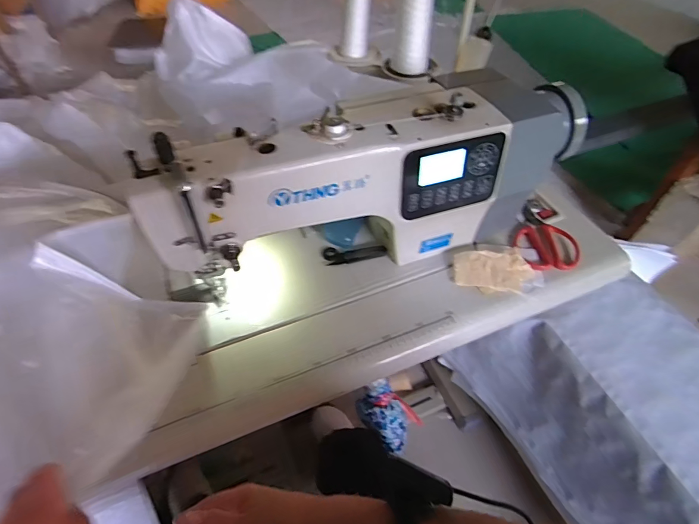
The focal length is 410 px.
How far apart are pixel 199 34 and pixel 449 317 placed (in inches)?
47.12

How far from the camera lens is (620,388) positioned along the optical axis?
2.400 feet

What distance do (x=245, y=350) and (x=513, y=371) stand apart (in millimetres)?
651

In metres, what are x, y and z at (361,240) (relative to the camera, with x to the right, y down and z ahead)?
(0.020, -0.036, 0.676)

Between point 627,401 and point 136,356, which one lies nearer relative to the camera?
point 136,356

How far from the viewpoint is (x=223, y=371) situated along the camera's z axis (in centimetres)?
53.8

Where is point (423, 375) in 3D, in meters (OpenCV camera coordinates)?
(0.234, 0.359, 1.302)

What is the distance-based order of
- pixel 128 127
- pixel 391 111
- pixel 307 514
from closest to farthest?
pixel 307 514 → pixel 391 111 → pixel 128 127

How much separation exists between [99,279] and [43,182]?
32.6 cm

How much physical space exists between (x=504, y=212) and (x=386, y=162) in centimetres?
32.3

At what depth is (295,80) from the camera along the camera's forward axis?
140.8cm

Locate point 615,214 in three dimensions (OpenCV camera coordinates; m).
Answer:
(1.138, -0.205, 1.732)

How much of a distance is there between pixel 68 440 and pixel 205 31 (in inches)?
49.12

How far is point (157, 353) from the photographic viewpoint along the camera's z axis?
531 mm

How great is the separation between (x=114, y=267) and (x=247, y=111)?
908mm

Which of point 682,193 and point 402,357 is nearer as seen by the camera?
point 402,357

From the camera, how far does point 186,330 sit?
0.56 meters

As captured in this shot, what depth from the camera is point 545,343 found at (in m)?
0.84

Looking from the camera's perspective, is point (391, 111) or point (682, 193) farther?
point (682, 193)

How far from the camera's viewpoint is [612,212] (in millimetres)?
1743

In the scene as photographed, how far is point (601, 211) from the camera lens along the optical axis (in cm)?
174.8

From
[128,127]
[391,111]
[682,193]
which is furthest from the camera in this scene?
[128,127]

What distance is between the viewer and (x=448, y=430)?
1.21m
